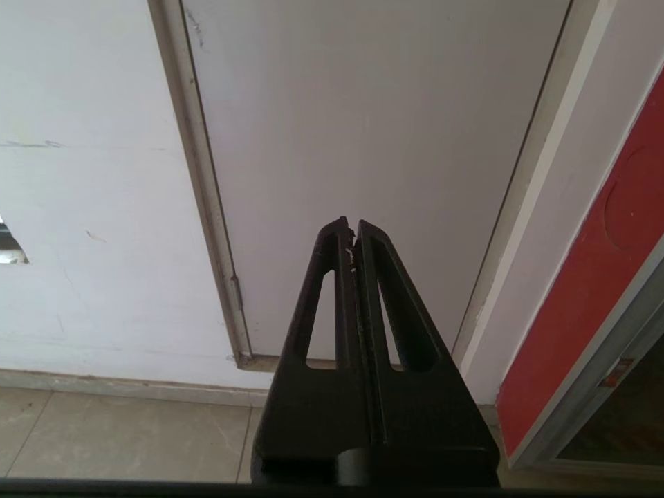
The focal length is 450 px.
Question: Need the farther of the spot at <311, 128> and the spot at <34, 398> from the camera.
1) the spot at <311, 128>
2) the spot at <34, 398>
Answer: 2)

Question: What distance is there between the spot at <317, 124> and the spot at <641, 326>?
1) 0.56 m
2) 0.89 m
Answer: 1)

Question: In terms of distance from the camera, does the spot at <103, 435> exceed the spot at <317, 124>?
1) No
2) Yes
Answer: 2)

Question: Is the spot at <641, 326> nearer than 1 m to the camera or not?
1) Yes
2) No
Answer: 1)

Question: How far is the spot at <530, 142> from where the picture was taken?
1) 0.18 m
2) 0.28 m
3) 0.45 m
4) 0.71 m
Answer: 4)

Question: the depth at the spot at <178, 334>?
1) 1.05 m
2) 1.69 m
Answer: 1)

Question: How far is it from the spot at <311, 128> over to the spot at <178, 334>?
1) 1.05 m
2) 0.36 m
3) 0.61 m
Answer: 3)

